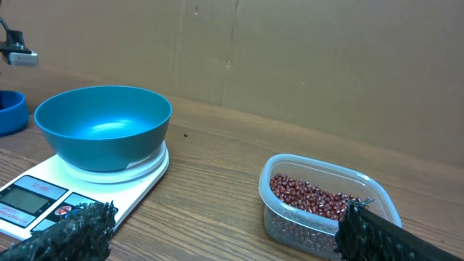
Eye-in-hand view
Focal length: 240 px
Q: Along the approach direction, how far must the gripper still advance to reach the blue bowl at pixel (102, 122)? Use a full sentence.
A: The along-axis distance from the fingertips to the blue bowl at pixel (102, 122) works out to 28.3 cm.
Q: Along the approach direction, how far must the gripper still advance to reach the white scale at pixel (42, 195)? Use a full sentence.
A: The along-axis distance from the fingertips to the white scale works out to 14.8 cm.
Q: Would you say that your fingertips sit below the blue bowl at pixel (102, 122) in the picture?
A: Yes.
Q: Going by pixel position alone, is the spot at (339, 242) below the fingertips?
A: Yes.
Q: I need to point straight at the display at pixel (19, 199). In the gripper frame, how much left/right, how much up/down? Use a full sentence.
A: In the tool frame, pointing the fingers straight at the display at pixel (19, 199) calls for a shift of 24.6 cm to the left and 11.6 cm down.
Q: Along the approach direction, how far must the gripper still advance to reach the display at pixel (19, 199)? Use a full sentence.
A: The along-axis distance from the fingertips to the display at pixel (19, 199) works out to 14.1 cm.
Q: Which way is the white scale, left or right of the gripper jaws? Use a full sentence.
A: To bring the tool in line with the white scale, nudge it left.
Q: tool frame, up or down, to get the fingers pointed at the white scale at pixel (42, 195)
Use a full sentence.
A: In the gripper's own frame, pointing straight at the white scale at pixel (42, 195) requires the gripper to move down.
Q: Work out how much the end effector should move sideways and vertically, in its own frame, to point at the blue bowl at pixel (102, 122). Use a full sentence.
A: In the tool frame, pointing the fingers straight at the blue bowl at pixel (102, 122) calls for a shift of 21.2 cm to the left and 7.9 cm down.
